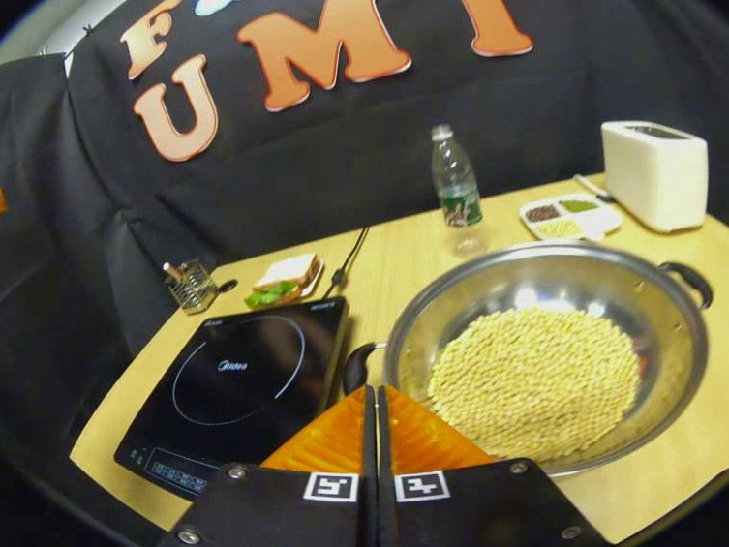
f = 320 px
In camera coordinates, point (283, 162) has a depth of 71.6 cm.
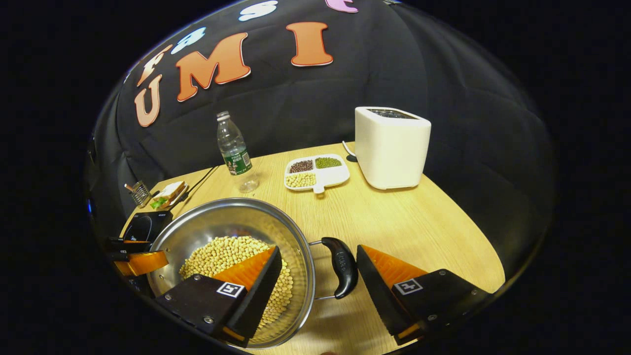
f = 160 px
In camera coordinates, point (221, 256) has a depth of 19.7 cm.
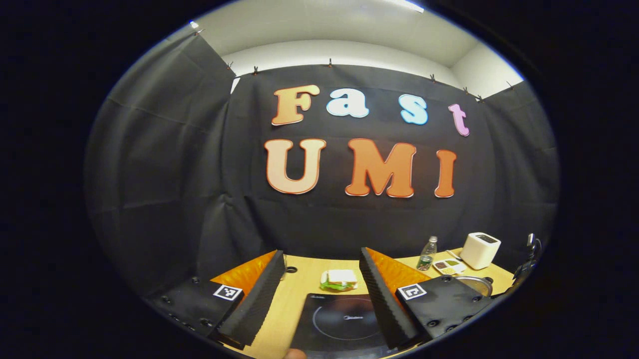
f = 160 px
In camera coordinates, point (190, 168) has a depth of 53.5 cm.
